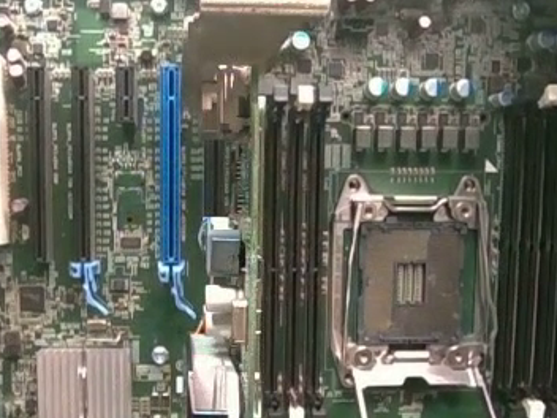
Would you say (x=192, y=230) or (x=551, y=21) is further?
(x=551, y=21)

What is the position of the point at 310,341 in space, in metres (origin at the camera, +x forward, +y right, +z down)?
(0.303, 0.015, 0.064)

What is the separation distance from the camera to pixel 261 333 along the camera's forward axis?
29.9 cm

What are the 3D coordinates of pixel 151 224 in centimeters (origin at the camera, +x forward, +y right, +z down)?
(29.3, -6.1, 0.7)

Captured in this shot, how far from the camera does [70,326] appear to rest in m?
0.286

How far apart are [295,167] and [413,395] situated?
0.128 meters

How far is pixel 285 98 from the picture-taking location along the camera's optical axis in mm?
284

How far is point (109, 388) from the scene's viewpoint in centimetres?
28.6

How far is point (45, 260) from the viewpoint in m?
0.277

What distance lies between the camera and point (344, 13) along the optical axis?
0.999 feet

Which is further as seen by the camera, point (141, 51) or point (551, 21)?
point (551, 21)

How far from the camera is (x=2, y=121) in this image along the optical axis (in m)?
0.275

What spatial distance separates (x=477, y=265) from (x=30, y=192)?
8.58 inches

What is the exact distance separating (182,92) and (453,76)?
0.129 m

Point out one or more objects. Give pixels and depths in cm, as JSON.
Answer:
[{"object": "motherboard", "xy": [108, 116], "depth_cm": 29.0}]

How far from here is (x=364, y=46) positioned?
1.014 ft

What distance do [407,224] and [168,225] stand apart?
115 mm
